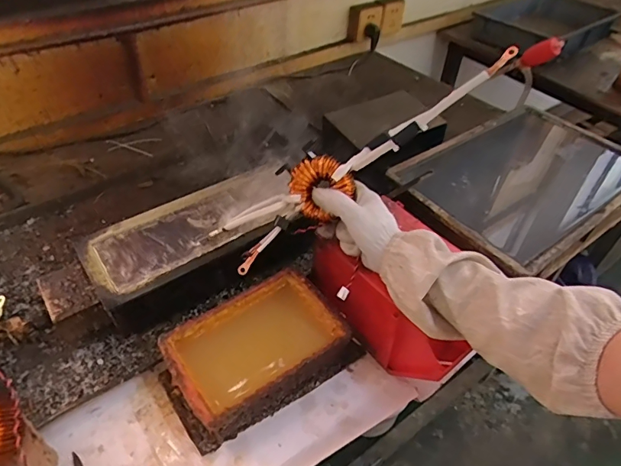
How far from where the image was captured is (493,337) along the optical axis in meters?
0.43

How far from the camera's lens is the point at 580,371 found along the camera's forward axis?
35.5cm

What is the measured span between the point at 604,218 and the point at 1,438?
83.0 cm

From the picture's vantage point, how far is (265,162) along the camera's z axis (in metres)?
0.67

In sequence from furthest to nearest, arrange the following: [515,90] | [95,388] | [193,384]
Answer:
[515,90]
[95,388]
[193,384]

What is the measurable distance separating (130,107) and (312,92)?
446 millimetres

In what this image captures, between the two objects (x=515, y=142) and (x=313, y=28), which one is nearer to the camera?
(x=515, y=142)

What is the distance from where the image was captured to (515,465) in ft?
3.93

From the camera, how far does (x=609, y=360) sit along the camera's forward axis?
34.3cm

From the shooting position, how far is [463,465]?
1211 millimetres

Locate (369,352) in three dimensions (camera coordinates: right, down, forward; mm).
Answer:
(78, 159, 589)

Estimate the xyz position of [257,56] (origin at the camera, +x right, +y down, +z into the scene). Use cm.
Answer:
(-13.8, -45.3, 113.7)

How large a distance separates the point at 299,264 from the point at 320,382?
0.20 meters

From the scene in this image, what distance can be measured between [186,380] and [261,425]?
0.348 ft

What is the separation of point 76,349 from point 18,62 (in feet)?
1.88

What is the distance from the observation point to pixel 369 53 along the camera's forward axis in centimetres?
131.7

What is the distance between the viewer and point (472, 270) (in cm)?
45.2

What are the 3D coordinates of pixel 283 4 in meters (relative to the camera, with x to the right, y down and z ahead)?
(-0.069, -0.571, 1.103)

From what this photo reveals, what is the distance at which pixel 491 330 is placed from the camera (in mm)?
427

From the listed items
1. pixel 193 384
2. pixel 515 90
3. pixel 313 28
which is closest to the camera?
pixel 193 384

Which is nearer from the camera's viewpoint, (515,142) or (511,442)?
(515,142)

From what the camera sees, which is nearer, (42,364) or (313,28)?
(42,364)

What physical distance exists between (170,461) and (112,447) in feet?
0.23
